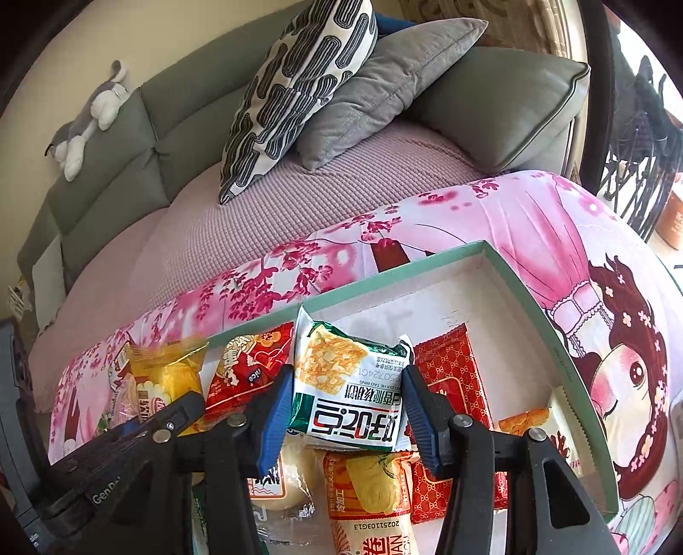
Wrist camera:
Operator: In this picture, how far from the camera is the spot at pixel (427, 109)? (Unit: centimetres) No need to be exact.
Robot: ~35 centimeters
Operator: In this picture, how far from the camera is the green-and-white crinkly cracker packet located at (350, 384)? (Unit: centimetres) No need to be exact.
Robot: ~12 centimeters
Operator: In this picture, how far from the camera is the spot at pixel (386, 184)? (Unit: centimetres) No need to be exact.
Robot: ~32 centimeters
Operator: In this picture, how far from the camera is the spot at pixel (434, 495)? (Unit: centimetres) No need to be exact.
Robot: ~10 centimeters
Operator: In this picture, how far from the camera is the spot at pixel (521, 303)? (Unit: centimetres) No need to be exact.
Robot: ~16 centimeters
